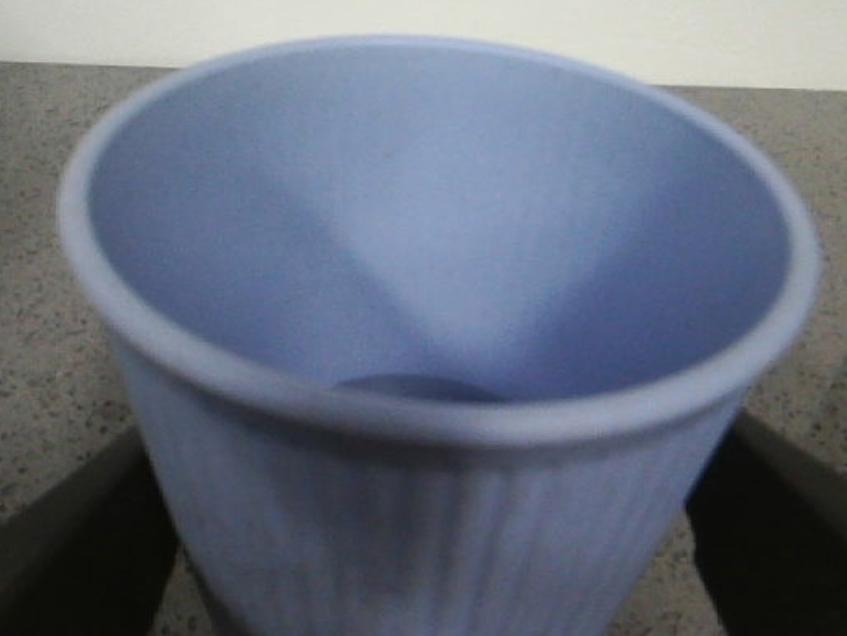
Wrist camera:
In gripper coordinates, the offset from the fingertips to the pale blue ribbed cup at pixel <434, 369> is 0.001 m left, 0.003 m up and 0.025 m forward.
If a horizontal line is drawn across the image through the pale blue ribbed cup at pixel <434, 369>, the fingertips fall below it.
